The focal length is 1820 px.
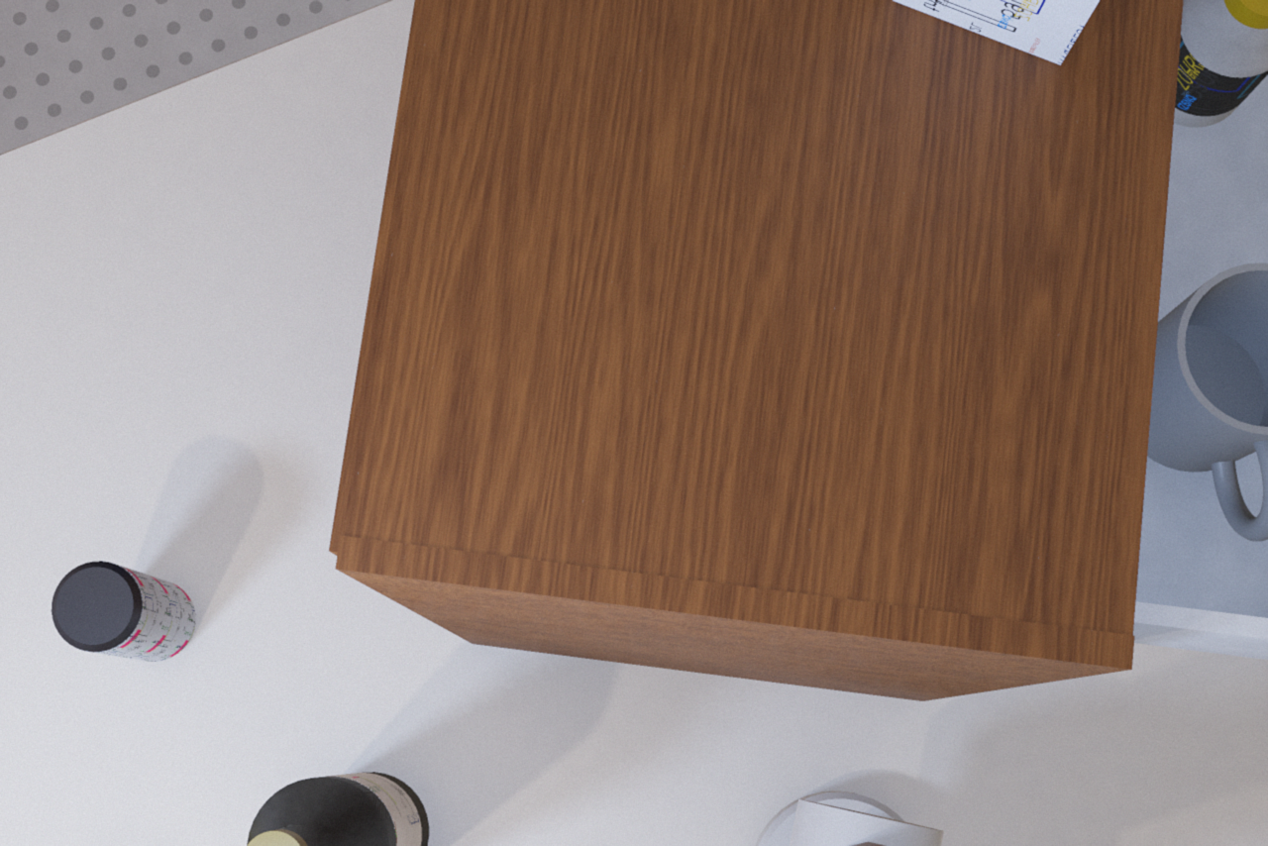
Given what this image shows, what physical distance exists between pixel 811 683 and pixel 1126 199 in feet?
1.607

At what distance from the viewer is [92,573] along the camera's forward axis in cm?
105.5

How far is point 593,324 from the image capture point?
0.685m

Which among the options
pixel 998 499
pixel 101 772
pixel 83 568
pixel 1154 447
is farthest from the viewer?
pixel 101 772

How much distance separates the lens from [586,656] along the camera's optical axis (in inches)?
44.89

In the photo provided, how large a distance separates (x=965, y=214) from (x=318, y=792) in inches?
19.16

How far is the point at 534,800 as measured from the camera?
45.73 inches

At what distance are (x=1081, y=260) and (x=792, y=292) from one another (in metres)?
0.110

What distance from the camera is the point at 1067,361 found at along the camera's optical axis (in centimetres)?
68.0

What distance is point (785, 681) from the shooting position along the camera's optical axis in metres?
1.129

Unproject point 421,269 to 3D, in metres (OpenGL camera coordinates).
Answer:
(-0.081, 0.058, -0.689)

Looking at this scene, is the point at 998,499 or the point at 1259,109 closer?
the point at 998,499

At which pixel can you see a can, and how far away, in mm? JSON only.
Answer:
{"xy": [122, 612], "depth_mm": 1051}

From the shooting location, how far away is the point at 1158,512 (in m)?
0.794

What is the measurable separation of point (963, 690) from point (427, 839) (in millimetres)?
376

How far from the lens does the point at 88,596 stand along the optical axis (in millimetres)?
1053

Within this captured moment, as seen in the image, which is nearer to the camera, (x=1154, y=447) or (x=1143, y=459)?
(x=1143, y=459)

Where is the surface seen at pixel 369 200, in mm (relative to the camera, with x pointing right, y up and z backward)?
(-179, 151, -1232)
